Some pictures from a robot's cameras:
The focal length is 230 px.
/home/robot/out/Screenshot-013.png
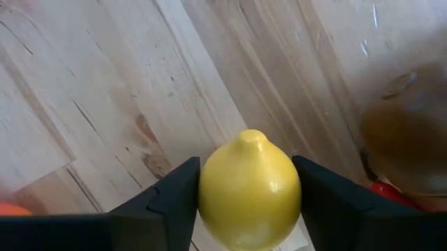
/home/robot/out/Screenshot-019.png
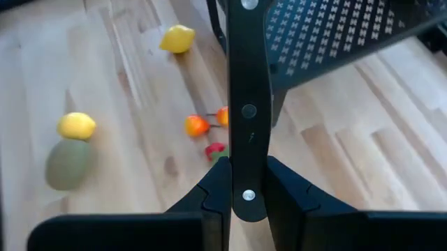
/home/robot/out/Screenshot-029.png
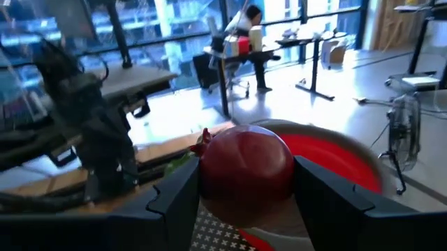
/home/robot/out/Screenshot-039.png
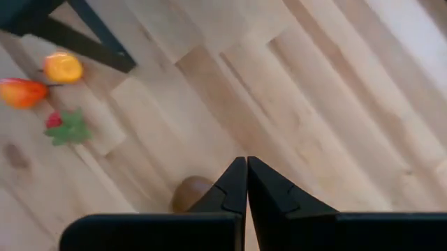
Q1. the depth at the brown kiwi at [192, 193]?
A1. Roughly 22.4 centimeters from the viewpoint.

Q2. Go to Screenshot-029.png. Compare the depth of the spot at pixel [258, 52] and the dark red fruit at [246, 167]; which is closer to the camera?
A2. The dark red fruit at [246, 167] is closer.

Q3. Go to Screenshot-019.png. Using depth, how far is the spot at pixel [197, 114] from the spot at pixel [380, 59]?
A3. Just about 31.3 centimeters.

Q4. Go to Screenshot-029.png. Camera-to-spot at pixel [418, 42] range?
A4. That's 292.6 centimeters.

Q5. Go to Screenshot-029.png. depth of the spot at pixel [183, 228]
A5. The depth is 7.6 centimeters.

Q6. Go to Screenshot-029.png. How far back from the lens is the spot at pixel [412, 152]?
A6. Maybe 155.9 centimeters.

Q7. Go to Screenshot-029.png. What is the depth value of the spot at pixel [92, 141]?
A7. 37.1 centimeters from the camera.

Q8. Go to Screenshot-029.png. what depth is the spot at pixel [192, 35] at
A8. 362.8 centimeters or so.

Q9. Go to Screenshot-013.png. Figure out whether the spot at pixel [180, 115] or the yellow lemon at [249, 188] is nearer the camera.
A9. Should be the yellow lemon at [249, 188].

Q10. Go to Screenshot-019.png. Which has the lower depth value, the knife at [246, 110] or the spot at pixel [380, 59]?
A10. Going with the knife at [246, 110].

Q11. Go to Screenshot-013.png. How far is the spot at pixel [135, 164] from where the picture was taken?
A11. That's 12.2 centimeters.

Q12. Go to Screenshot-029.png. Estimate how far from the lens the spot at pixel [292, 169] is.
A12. I'd estimate 9.8 centimeters.

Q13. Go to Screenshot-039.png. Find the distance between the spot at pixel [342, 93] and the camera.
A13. Close to 24.7 centimeters.

